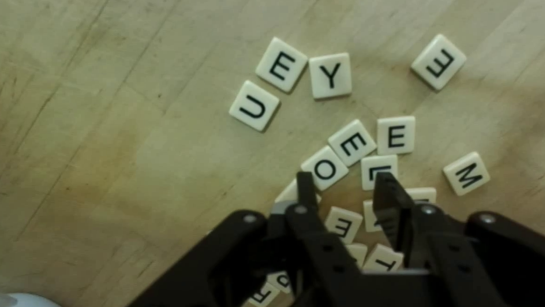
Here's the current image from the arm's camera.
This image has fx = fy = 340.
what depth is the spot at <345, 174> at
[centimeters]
Roughly 17.9 cm.
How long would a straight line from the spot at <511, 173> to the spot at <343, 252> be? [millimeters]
Around 140 mm, point to point.
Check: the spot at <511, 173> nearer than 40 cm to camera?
Yes.
